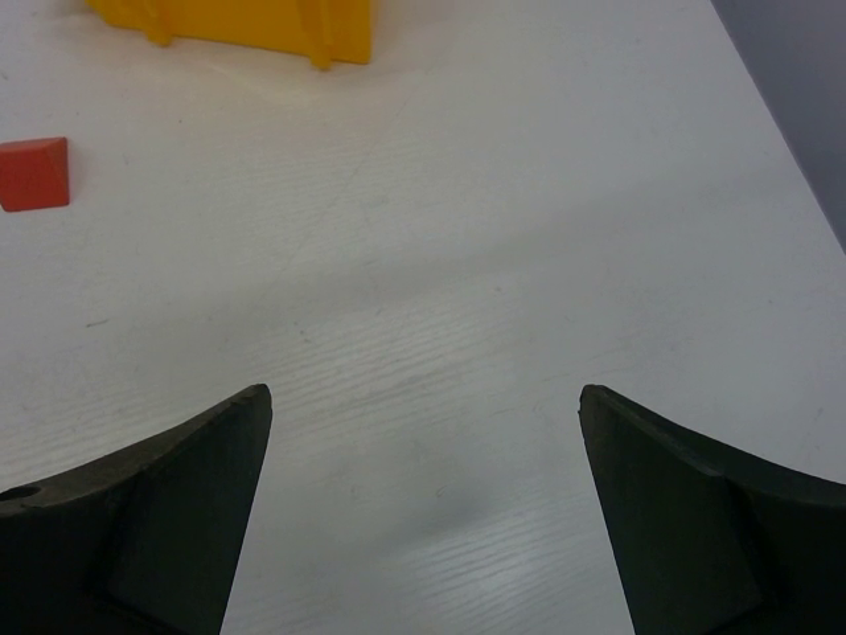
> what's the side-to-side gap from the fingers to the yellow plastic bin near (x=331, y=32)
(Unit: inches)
left: 2.0in
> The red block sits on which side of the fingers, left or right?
left
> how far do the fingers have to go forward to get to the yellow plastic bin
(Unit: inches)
approx. 8.0in
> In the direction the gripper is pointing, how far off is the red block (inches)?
approx. 5.3in
